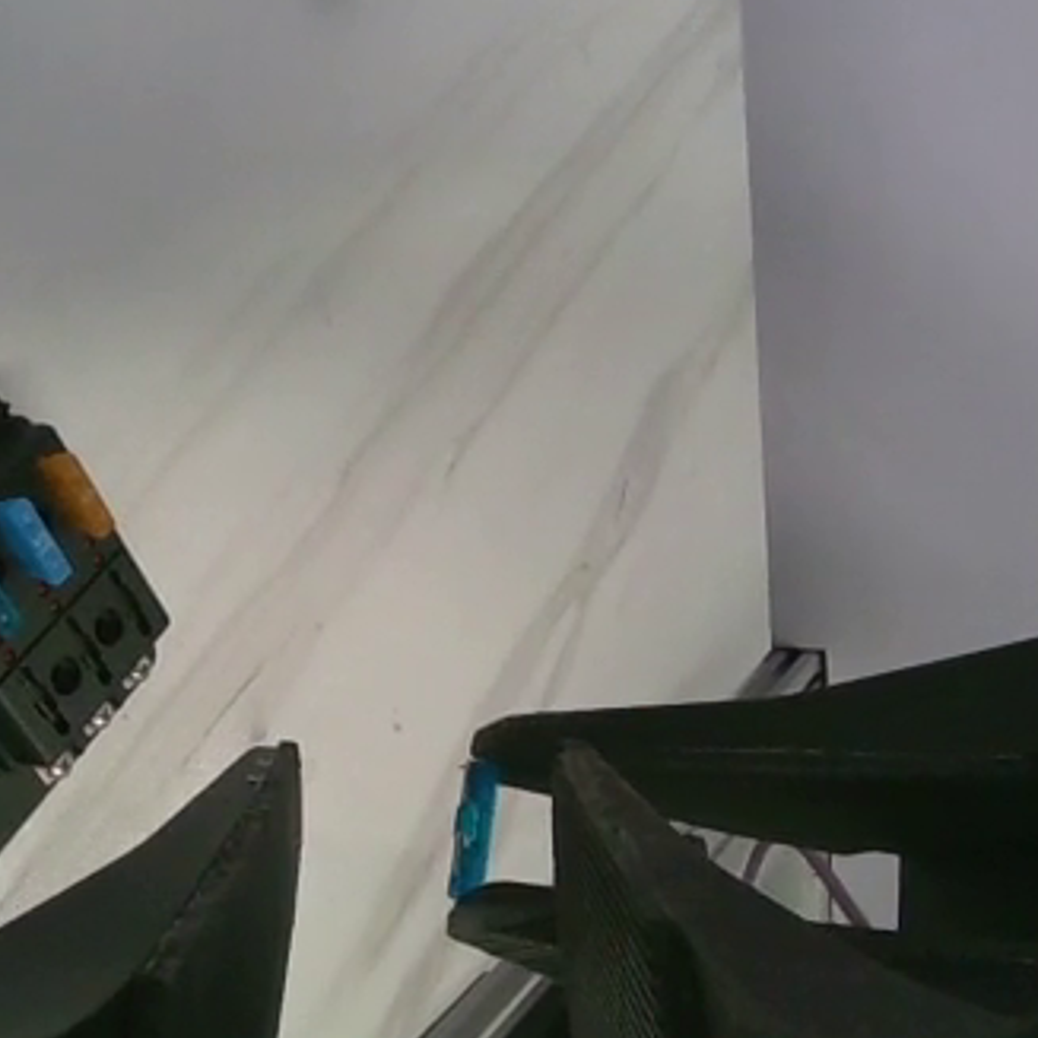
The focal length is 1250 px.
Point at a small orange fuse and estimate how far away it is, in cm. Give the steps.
Location: (68, 490)
Edge pixels: (49, 454), (100, 539)
Span in the image = sqrt((100 - 49)^2 + (539 - 454)^2) = 99 px
True span ≈ 2.0 cm
Distance from the camera = focal length * true span / span in the image = 1250 * 2.0 / 99 = 25.3 cm
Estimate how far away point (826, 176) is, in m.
0.619
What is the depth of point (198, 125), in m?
0.307
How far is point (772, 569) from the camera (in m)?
0.731
